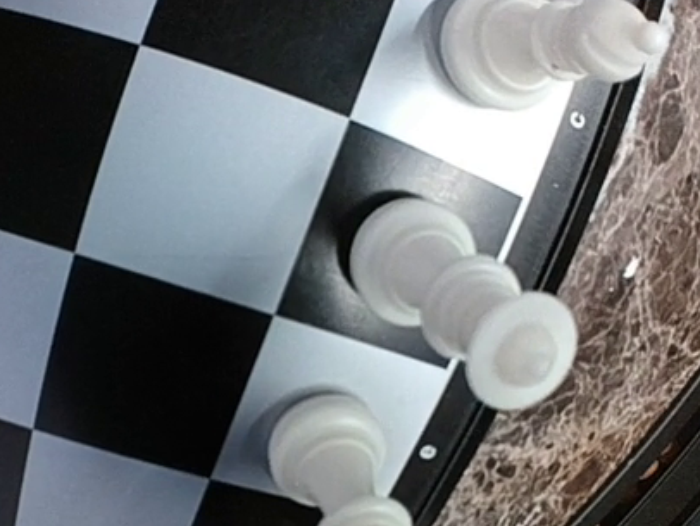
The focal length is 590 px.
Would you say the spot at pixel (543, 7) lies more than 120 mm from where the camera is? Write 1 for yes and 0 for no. 0
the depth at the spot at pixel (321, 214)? Approximately 87 mm.
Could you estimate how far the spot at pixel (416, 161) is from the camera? Approximately 89 mm.
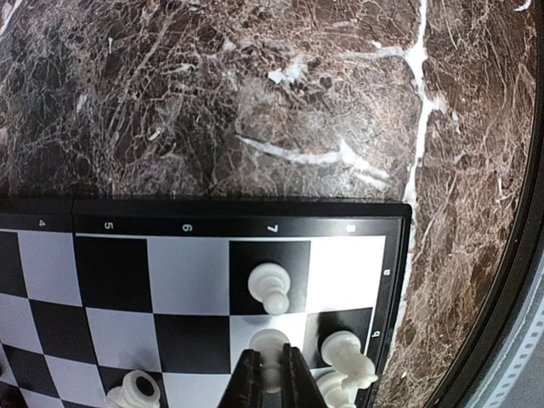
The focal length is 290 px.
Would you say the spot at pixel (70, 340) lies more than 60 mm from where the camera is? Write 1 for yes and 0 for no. 1
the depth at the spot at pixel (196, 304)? Approximately 110 mm.
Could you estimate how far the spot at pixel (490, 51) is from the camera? Approximately 128 mm.
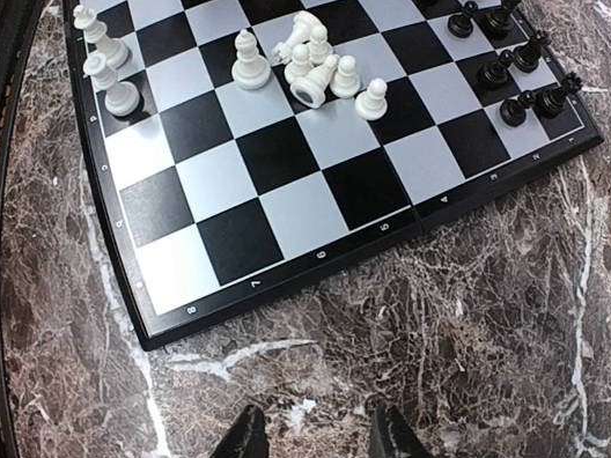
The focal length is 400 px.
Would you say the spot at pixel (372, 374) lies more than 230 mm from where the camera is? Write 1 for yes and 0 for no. 0
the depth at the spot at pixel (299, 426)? Approximately 176 mm.
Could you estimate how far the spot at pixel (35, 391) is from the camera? Approximately 175 mm.
